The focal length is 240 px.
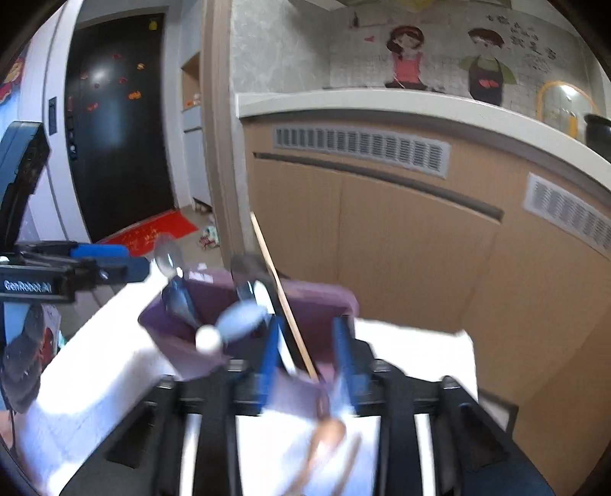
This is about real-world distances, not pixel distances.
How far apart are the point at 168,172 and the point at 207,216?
2.170ft

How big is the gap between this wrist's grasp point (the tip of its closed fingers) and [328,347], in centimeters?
10.7

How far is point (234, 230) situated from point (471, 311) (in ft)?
3.23

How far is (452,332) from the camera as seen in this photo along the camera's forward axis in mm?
572

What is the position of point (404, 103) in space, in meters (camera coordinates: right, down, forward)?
(0.214, -0.340, 0.399)

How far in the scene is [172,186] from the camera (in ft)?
6.43

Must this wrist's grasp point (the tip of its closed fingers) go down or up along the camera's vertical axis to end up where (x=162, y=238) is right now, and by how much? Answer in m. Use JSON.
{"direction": "up", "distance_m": 0.057}

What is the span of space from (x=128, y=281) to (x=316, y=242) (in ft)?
2.42

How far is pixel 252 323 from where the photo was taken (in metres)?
0.17

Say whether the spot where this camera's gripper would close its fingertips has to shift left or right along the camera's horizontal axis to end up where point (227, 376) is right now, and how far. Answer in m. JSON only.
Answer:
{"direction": "left", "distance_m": 0.030}

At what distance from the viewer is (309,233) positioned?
0.85m

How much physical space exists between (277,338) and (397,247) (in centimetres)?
56.9

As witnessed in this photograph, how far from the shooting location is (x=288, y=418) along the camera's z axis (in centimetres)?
19.7

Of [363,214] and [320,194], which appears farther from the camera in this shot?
[320,194]

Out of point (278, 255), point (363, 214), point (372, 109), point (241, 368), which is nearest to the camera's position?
point (241, 368)

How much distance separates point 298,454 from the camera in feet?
0.54

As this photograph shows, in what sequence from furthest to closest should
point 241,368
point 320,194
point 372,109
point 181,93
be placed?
point 181,93 > point 320,194 > point 372,109 > point 241,368

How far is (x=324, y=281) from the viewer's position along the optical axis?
2.983 ft

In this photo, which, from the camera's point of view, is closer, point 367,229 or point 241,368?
point 241,368

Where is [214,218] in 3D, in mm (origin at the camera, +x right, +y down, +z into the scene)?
(-450, -196, 1082)

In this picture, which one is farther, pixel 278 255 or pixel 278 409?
pixel 278 255

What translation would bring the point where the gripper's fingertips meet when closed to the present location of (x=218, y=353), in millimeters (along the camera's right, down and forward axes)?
(-65, 32, 23)

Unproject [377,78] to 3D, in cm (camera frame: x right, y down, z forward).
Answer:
(35.3, -90.3, 88.4)

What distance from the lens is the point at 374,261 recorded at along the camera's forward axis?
0.69 m

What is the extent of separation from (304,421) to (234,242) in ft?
3.19

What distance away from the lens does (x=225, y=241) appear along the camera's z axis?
109.8 centimetres

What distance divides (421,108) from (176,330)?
575mm
